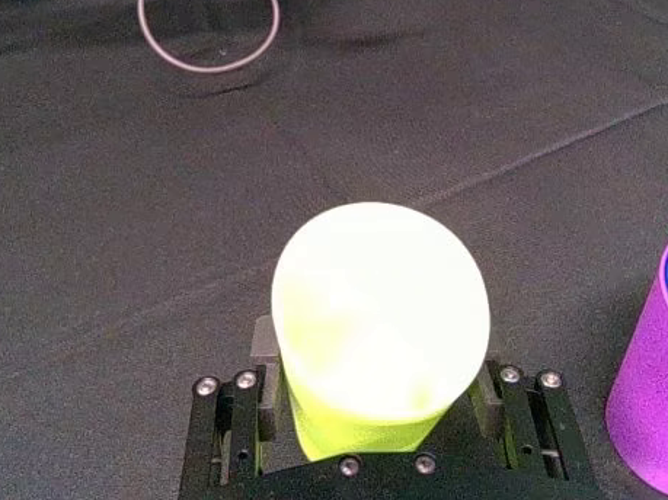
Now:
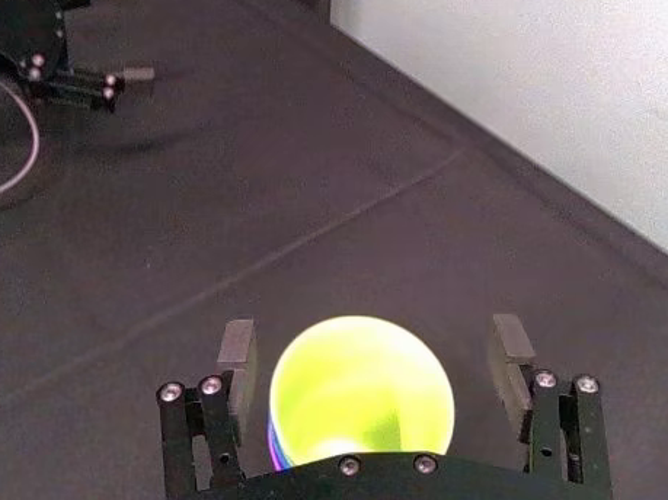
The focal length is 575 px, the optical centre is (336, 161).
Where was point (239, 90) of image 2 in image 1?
out of view
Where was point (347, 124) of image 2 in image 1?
[595, 30]
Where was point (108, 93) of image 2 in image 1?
out of view
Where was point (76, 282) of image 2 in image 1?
[320, 161]
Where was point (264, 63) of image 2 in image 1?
out of view
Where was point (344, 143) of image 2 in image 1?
[596, 47]
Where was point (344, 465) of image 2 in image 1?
on the gripper
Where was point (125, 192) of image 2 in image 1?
[360, 81]
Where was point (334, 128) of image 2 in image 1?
[580, 33]
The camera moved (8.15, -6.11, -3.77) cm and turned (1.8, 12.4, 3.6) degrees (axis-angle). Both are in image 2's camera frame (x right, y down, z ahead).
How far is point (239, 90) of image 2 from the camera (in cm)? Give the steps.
In image 1: out of view, so can't triangulate
Estimated depth ≈ 51.7 cm
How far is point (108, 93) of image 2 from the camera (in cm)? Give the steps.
In image 1: out of view, so can't triangulate
Estimated depth ≈ 35.0 cm
